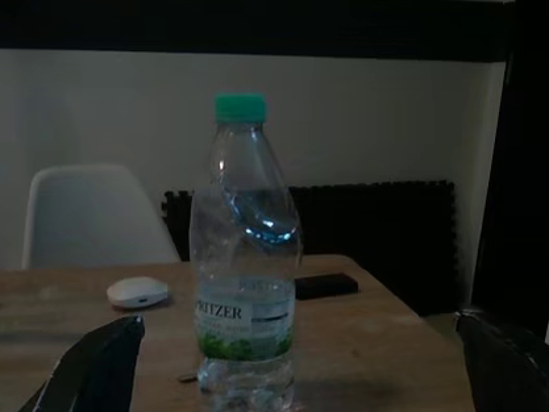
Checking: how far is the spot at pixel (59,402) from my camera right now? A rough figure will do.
approx. 7 centimetres
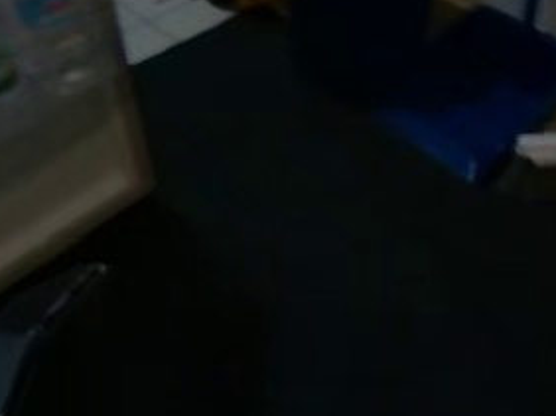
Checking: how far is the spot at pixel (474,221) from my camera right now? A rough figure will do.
approx. 109 centimetres
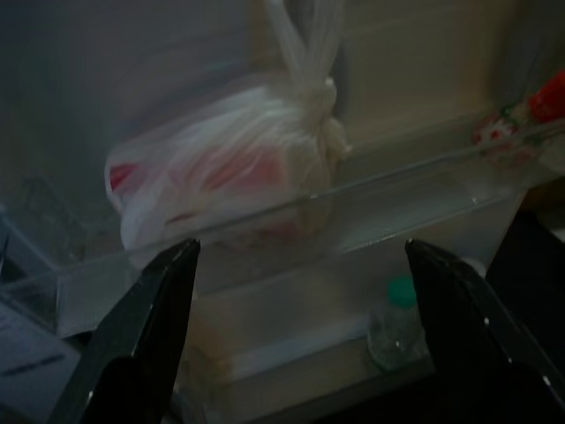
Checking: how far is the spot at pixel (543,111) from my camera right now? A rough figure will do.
approx. 22 centimetres
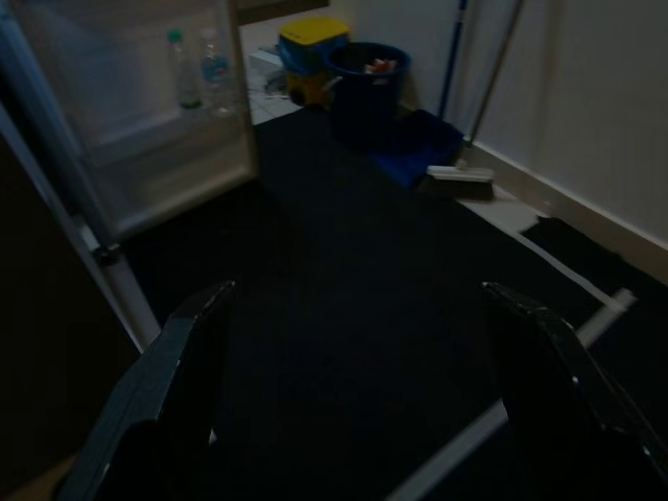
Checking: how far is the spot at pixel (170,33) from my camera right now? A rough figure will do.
approx. 83 centimetres
